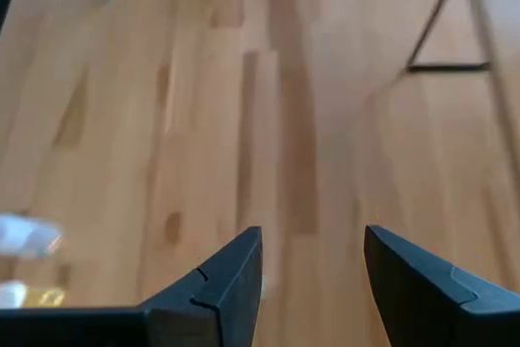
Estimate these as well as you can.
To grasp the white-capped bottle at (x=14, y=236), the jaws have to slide left.
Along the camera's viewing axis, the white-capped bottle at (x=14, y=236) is 28.4 cm out.
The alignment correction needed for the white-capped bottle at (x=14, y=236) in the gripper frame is 25.0 cm to the left and 8.8 cm down.
